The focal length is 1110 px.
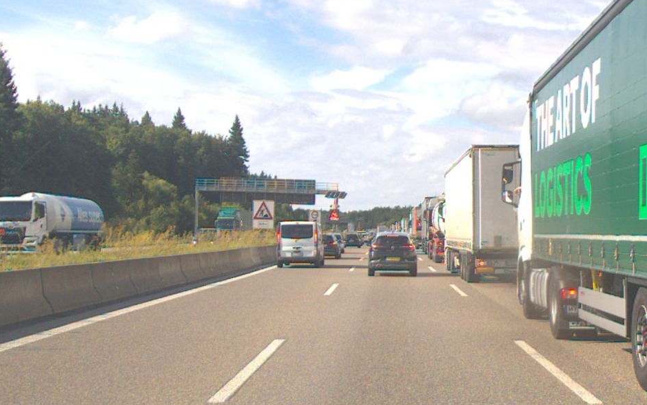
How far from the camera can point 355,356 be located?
46.7ft

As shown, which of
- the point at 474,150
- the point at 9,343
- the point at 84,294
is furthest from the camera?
the point at 474,150

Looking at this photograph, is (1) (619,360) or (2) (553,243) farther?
(2) (553,243)

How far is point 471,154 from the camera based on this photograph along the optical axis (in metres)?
32.5

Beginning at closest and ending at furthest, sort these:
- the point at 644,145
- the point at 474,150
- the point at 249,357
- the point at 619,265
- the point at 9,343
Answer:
the point at 644,145
the point at 619,265
the point at 249,357
the point at 9,343
the point at 474,150

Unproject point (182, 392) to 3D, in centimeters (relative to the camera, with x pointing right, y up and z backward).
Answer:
(-138, -179, -1105)

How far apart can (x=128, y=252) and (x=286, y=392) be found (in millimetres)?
20171

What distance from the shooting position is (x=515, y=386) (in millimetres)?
11219

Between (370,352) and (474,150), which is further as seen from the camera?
(474,150)

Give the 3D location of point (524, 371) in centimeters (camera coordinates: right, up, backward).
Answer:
(228, -183, -1248)

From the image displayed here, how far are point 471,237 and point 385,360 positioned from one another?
64.4 feet

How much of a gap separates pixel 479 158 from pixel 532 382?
2119 cm

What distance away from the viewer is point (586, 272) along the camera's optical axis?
14.4 metres

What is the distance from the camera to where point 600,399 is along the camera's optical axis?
10227 millimetres

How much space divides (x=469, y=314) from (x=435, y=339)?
17.0ft

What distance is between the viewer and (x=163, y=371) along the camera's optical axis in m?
12.8

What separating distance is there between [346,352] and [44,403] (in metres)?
4.82

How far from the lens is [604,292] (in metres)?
15.0

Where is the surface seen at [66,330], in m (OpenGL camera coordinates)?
(-4.08, -1.94, -18.07)

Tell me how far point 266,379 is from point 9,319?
27.9ft

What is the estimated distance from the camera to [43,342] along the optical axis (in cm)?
1619

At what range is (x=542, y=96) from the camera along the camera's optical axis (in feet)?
60.5

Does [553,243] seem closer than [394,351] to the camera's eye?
No
